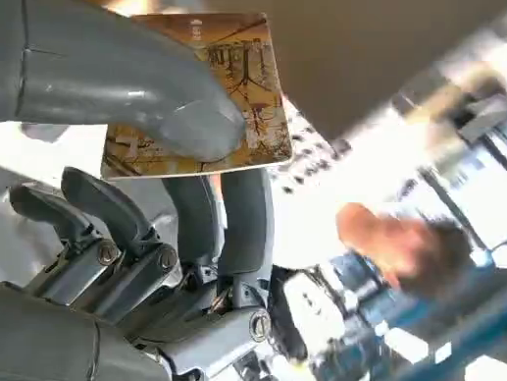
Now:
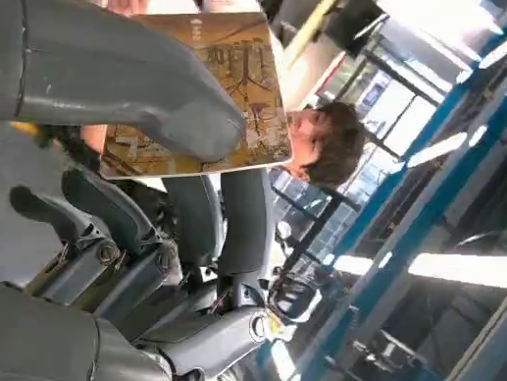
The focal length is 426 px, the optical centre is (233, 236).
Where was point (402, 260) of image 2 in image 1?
[462, 356]
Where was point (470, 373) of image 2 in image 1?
out of view
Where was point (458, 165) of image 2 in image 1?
out of view
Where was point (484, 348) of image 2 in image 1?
out of view
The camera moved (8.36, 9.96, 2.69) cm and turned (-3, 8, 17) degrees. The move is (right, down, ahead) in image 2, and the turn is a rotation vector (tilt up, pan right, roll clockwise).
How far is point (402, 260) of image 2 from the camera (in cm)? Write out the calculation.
Same point in image 1: (462, 356)
Lens distortion: small
Corrected for the turn = (462, 356) rotated by (3, -8, -17) degrees = (409, 267)
Disparity in x = 409 − 402 = 7 px, too small to triangulate
Depth ≈ 400.5 cm
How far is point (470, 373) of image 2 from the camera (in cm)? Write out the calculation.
Same point in image 1: out of view, so can't triangulate
Depth ≈ 216.4 cm
